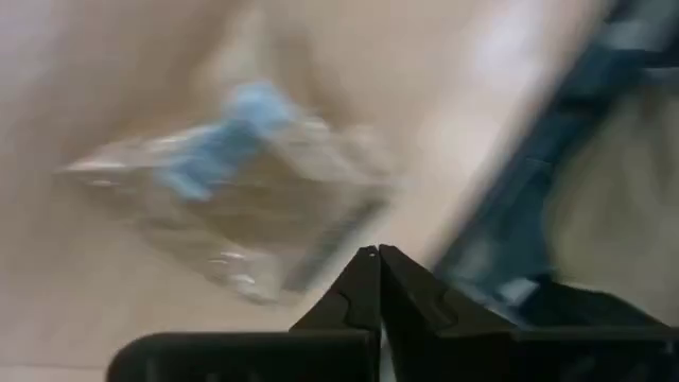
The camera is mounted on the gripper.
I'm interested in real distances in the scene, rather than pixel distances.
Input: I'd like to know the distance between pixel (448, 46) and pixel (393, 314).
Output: 9.1 centimeters
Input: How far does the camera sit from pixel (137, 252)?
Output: 9.3 centimeters
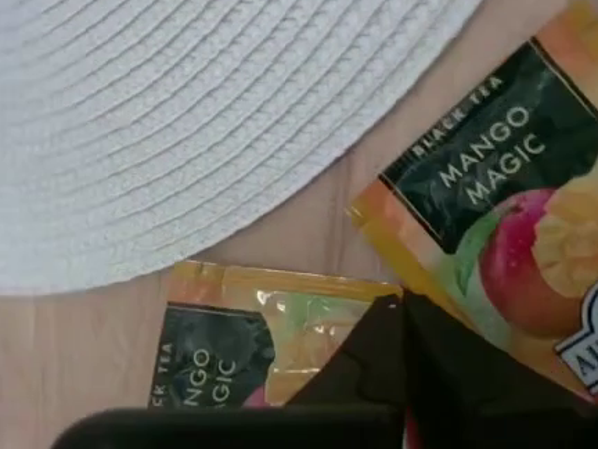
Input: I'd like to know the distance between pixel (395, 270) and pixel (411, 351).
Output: 1.9 centimeters
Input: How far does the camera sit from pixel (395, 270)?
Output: 9.6 centimeters
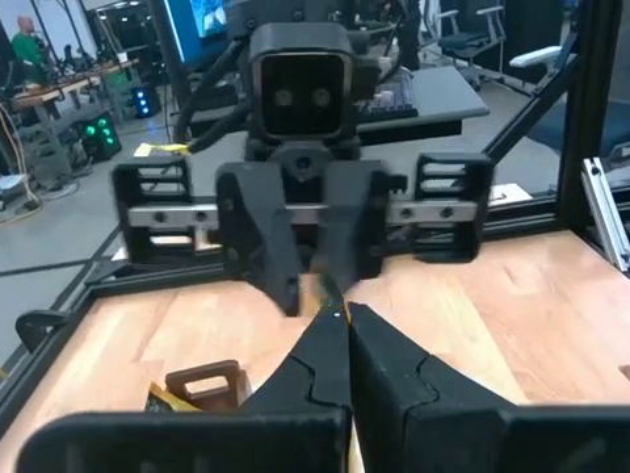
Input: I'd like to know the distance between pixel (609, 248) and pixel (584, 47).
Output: 24.4 centimeters
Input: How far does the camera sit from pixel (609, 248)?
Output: 53.9 centimeters
